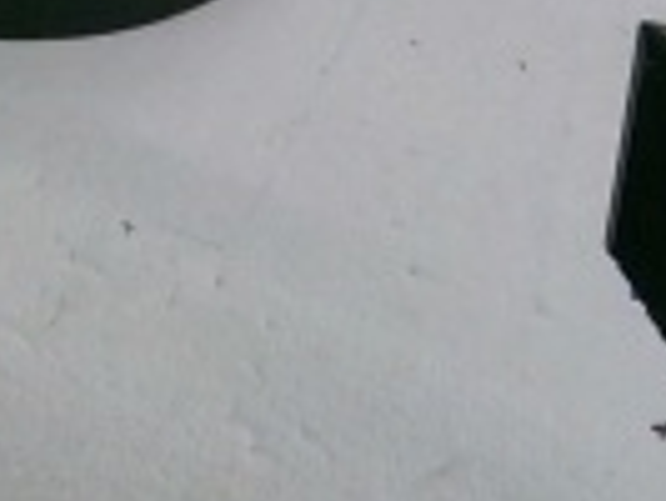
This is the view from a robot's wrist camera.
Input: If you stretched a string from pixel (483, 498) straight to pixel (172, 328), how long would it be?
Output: Approximately 5.9 cm.
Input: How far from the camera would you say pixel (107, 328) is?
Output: I'd say 19.0 cm.
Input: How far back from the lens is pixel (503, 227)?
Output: Roughly 22.4 cm from the viewpoint.
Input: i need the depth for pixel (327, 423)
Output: Somewhere near 18.7 cm.
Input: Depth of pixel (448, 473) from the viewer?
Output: Pixel (448, 473) sits about 18.6 cm away.
